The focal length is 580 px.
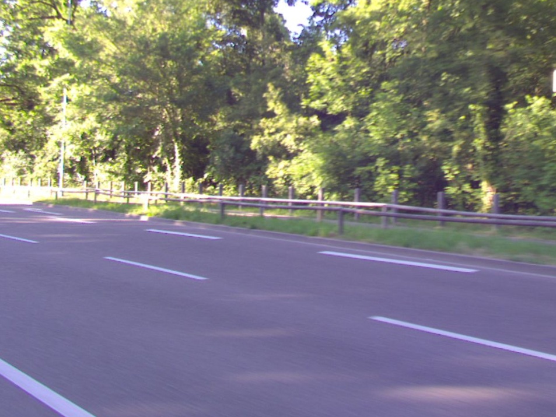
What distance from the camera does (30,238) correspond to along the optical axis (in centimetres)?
1328

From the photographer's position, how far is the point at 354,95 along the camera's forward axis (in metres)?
26.0

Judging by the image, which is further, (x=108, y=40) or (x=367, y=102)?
(x=108, y=40)

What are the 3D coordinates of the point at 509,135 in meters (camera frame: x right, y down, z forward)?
(6.80, -2.06, 16.37)

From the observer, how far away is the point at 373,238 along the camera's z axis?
1110 centimetres

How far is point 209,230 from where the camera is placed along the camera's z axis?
48.5 ft

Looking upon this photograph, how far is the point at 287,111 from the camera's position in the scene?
2318 cm

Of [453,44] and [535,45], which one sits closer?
[535,45]

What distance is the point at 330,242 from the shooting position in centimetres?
1163

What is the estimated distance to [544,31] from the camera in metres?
14.3

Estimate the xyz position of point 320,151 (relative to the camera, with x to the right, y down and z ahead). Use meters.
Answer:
(1.56, -1.98, 20.85)

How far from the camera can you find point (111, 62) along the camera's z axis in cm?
2755

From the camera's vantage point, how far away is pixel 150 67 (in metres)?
28.9

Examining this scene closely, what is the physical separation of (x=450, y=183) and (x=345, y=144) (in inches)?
149

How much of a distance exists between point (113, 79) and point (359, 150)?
12.3 metres

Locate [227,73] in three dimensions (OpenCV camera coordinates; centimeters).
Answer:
(-280, -737, 3266)

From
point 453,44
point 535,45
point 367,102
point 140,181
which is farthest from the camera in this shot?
point 140,181

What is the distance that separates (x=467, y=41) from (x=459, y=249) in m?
9.26

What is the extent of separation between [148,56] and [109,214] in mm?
8700

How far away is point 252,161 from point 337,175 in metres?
6.55

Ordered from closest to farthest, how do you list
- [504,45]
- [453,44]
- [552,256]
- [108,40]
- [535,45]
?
1. [552,256]
2. [535,45]
3. [504,45]
4. [453,44]
5. [108,40]

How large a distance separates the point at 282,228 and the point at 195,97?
1445 cm

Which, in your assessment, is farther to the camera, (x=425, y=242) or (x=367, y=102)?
(x=367, y=102)
